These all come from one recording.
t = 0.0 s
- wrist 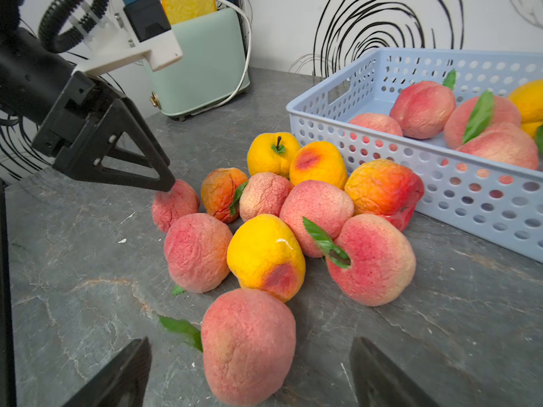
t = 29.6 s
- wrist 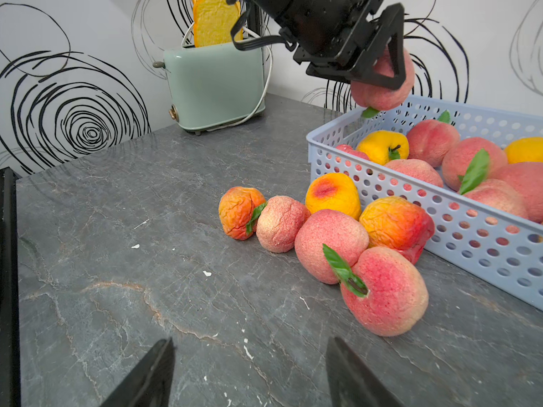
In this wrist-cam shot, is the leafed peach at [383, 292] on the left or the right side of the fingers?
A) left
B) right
B
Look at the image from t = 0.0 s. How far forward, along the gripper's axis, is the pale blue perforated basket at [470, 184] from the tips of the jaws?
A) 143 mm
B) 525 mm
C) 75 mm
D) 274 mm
A
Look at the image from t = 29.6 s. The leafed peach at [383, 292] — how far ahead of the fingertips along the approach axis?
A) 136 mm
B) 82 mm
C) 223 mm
B
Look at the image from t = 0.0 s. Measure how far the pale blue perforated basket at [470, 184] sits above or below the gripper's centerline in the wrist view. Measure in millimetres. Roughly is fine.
up by 12 mm
